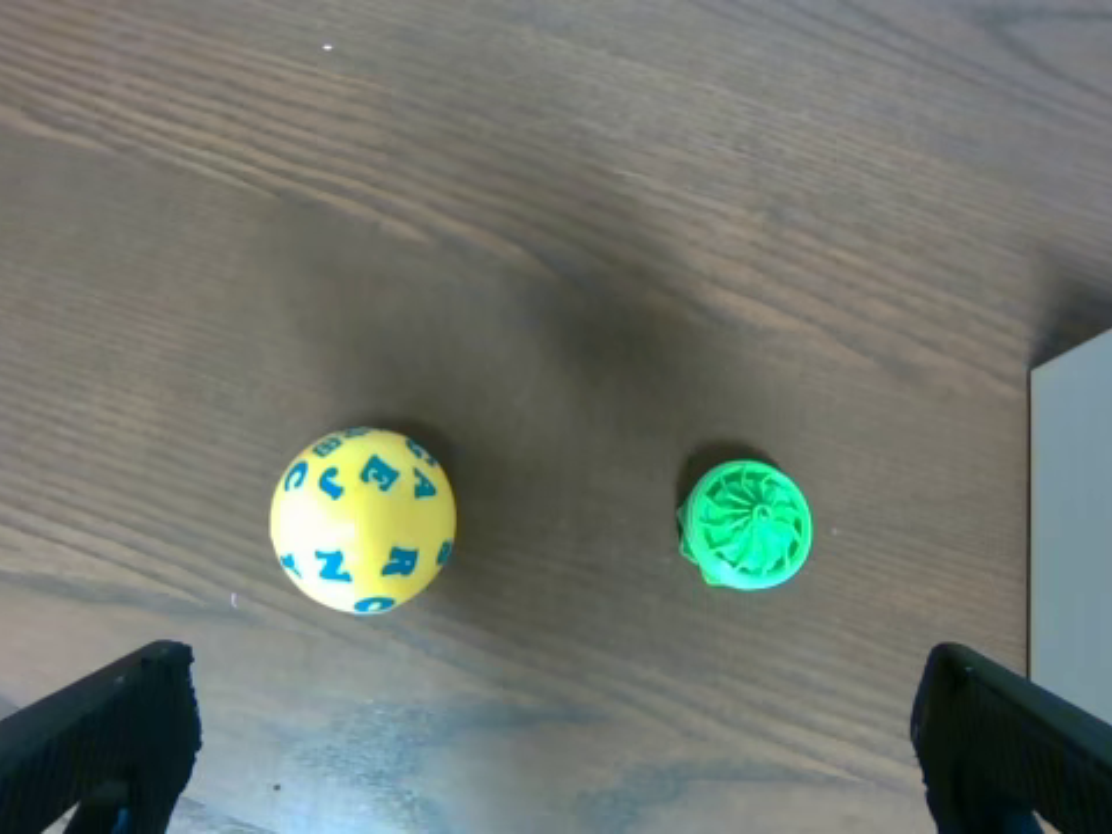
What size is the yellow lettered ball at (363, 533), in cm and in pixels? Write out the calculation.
True span ≈ 6.3 cm
Opposite edges: (363, 429), (363, 612)
Span in the image = 612 − 429 = 183 px
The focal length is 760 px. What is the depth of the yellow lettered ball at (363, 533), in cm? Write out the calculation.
Distance = focal length × true span / span in the image = 760 × 6.3 / 183 = 26.2 cm
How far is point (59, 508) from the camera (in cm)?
29.7
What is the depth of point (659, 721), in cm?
29.9
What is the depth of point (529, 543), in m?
0.315
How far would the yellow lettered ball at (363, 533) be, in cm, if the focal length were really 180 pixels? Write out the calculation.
Distance = focal length × true span / span in the image = 180 × 6.3 / 183 = 6.2 cm
